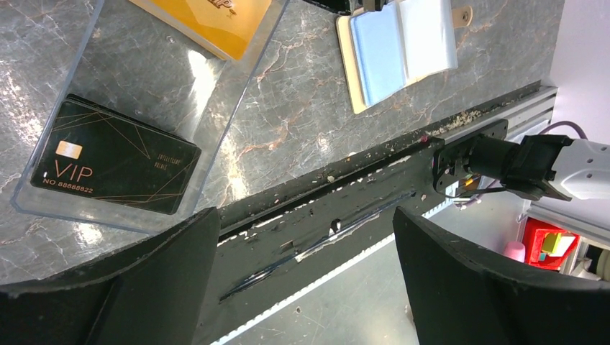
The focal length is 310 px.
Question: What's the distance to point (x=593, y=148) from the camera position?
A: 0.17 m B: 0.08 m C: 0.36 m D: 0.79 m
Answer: C

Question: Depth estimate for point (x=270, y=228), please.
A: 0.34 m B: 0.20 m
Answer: A

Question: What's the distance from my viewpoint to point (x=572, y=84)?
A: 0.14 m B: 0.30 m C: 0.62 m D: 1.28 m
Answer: C

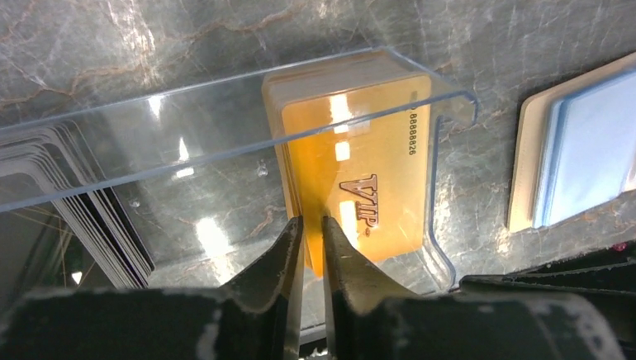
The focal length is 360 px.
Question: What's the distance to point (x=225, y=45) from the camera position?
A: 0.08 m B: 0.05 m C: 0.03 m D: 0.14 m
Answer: D

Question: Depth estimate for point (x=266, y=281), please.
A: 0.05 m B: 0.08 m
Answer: B

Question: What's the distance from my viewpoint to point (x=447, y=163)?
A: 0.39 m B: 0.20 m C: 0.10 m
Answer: B

